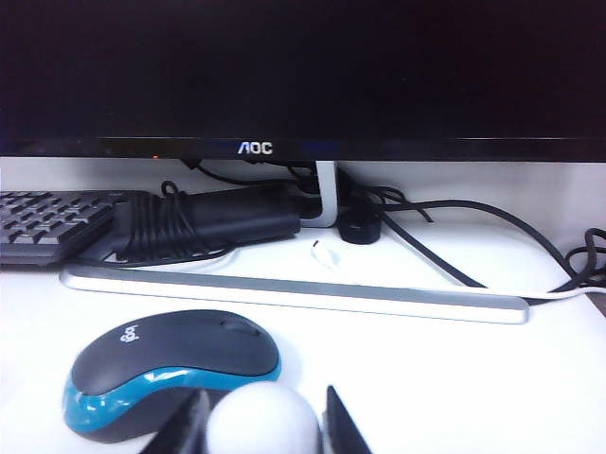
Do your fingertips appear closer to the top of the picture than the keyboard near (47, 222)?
No.
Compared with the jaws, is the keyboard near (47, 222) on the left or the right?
Going by the photo, left.
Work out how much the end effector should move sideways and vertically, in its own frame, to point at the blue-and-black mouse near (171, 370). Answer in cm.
Move the gripper 4.9 cm left and 6.3 cm down.
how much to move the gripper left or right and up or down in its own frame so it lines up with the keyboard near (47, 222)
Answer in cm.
The in-plane displacement from the gripper axis to the keyboard near (47, 222) amounts to 20.1 cm left and 9.4 cm down.
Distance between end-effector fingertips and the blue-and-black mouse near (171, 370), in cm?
About 9.9 cm.
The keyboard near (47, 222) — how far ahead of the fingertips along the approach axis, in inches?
Estimated 8.9 in.
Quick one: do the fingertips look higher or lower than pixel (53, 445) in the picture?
In the picture, the fingertips appear higher than pixel (53, 445).
